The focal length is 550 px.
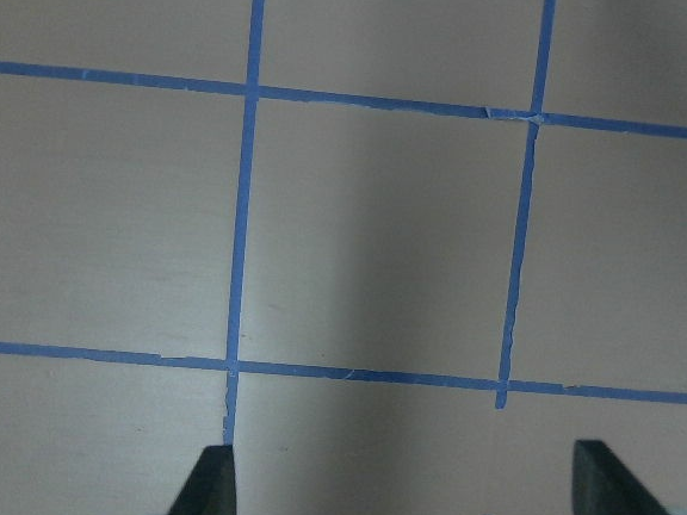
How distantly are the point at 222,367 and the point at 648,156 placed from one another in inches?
16.56

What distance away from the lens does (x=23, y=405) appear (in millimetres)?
496

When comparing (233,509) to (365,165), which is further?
(365,165)

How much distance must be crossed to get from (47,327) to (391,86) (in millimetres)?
366

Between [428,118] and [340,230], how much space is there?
0.406ft

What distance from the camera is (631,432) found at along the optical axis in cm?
50.3

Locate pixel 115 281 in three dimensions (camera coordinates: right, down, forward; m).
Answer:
(-0.199, 0.021, 0.488)

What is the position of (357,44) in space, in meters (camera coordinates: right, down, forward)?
(0.012, -0.182, 0.471)

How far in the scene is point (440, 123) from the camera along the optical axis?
47.8 cm

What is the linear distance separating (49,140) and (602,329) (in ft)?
1.681

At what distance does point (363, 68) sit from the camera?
47.3 cm

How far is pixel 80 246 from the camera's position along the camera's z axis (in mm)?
485

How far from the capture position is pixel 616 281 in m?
0.491

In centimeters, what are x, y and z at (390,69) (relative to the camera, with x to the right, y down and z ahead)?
(4.0, -16.1, 47.3)

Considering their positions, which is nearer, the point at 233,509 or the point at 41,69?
the point at 233,509

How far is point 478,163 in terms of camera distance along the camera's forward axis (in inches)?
18.94

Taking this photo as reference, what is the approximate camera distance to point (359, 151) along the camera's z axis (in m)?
0.479

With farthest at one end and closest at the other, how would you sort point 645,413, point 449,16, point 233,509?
point 645,413 → point 449,16 → point 233,509

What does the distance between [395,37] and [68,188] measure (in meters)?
0.309

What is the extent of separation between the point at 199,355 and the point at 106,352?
81mm

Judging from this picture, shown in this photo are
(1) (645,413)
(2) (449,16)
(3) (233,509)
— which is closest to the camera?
(3) (233,509)

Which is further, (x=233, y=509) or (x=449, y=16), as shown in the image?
(x=449, y=16)

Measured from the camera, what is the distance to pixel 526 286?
1.610 feet
